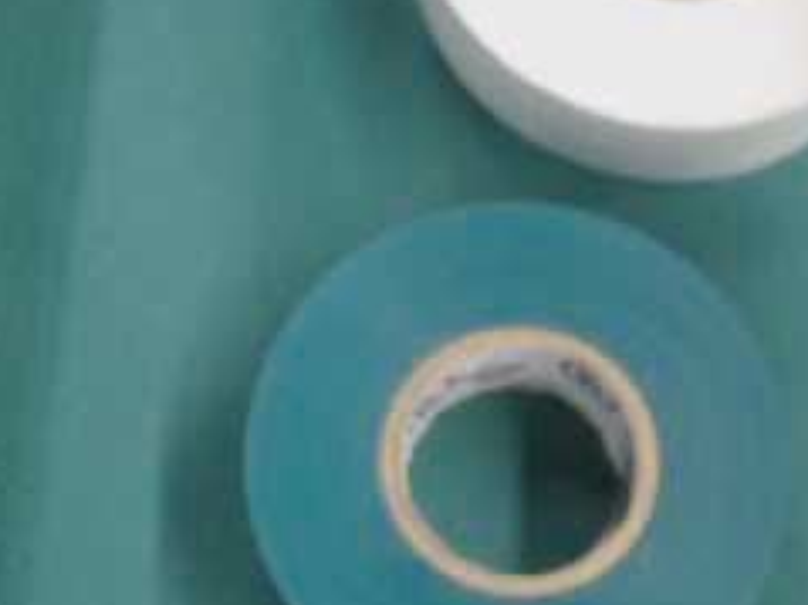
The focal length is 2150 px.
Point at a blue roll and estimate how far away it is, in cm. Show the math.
Position in the image: (485, 299)
Opposite edges: (248, 468), (786, 468)
Apparent span = 786 - 248 = 538 px
True span ≈ 7.1 cm
Depth = focal length · true span / apparent span = 2150 · 7.1 / 538 = 28.4 cm
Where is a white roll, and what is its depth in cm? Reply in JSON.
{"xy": [677, 79], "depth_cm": 29.7}
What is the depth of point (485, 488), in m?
0.300
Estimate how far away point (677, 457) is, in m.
0.288
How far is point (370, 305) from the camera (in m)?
0.286
